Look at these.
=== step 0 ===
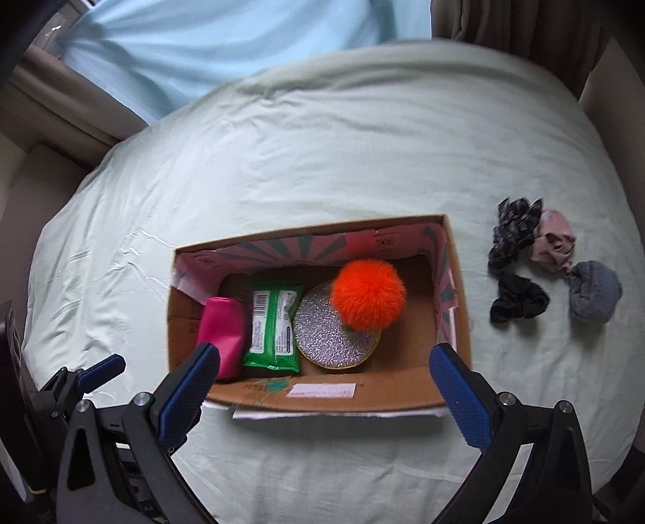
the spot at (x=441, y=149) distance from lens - 11.9 inches
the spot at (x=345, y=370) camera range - 10.5 inches
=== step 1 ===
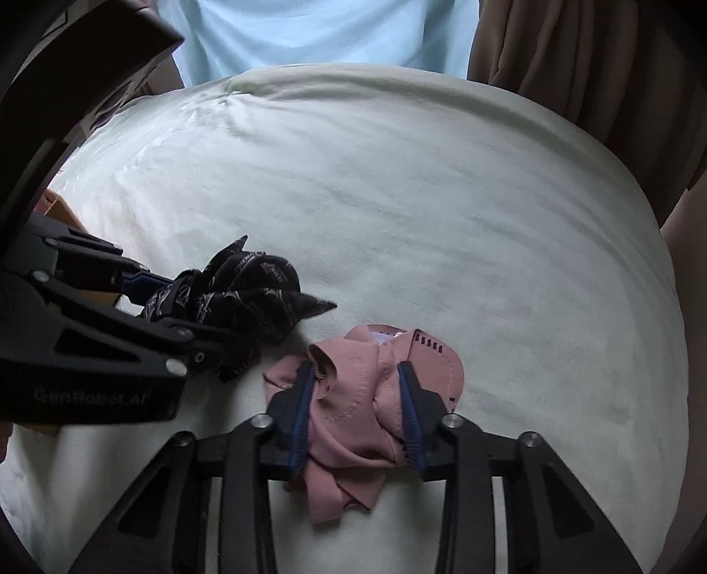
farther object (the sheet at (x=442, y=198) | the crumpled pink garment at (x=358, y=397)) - The sheet
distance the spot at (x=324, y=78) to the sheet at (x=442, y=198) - 12.5 inches
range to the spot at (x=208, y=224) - 7.1 inches
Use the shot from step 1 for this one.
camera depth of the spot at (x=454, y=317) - 5.4 inches
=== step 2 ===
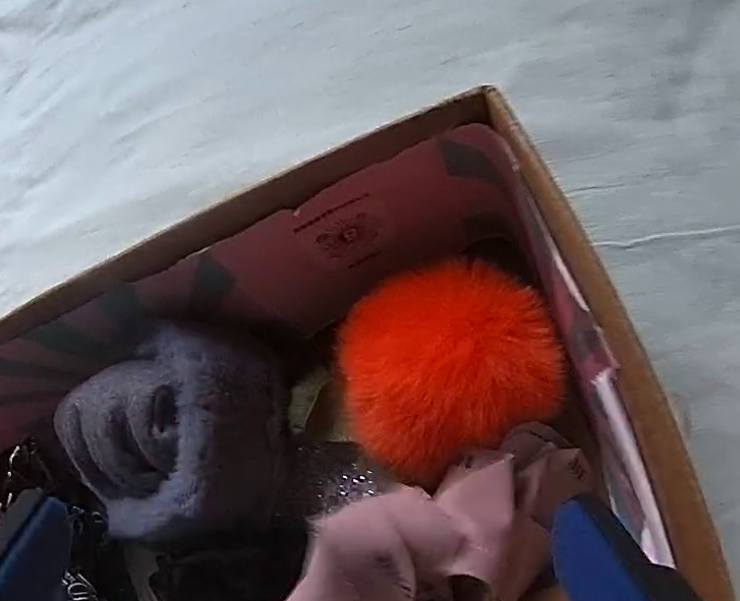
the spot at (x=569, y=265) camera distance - 5.7 inches
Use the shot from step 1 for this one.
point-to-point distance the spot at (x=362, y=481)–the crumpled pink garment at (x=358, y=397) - 1.5 inches
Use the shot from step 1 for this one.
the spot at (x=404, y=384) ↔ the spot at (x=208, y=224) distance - 7.0 inches
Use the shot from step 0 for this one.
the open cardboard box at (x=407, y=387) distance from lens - 7.8 inches
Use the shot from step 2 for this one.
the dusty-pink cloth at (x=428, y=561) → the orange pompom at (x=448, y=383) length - 2.0 inches
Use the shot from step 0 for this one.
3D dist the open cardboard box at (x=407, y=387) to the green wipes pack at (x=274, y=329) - 6.2 inches
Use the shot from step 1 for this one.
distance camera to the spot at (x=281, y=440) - 2.8 inches
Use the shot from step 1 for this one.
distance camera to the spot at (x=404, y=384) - 3.8 inches
